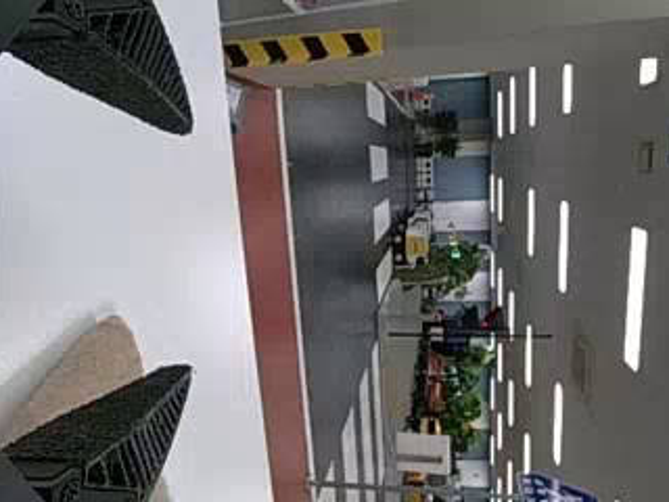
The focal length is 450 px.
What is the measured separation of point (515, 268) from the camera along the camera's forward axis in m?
9.636

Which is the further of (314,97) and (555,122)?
(555,122)

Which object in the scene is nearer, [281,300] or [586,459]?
[281,300]

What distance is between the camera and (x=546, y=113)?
6978 millimetres

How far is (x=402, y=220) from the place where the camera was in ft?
33.861

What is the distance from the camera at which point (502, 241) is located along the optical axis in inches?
380.72

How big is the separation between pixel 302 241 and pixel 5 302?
3252 mm

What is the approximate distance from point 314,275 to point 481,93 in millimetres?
8879

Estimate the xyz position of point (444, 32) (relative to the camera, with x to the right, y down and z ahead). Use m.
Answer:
(0.466, -0.926, 1.871)

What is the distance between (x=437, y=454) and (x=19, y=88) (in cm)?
802.8

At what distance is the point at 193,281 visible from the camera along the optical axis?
474 millimetres

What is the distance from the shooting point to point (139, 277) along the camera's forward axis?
15.54 inches

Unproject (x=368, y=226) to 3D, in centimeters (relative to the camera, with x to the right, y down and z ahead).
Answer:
(49.4, -33.7, 632.5)

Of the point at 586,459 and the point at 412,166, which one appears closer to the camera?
the point at 586,459

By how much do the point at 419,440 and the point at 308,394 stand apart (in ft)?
15.659

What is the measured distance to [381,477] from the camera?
6656mm

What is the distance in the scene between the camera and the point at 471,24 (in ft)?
6.004

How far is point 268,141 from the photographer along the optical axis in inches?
113.13

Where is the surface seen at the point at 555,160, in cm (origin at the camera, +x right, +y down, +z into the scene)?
(332.3, -137.3, 654.0)

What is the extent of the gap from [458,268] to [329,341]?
18.178 ft

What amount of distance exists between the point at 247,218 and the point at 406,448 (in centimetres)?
625.0

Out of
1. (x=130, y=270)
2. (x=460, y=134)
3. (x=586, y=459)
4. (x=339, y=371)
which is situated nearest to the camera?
(x=130, y=270)

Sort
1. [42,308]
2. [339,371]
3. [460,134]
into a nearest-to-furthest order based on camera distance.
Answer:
[42,308] → [339,371] → [460,134]
